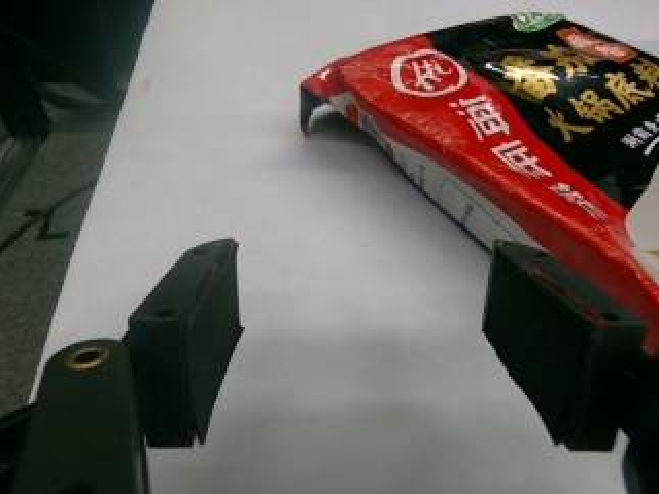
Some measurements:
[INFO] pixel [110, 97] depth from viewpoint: 124.0 centimeters
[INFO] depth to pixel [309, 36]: 26.0 centimeters
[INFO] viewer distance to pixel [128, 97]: 21.5 centimeters
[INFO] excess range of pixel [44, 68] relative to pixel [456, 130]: 100.1 centimeters
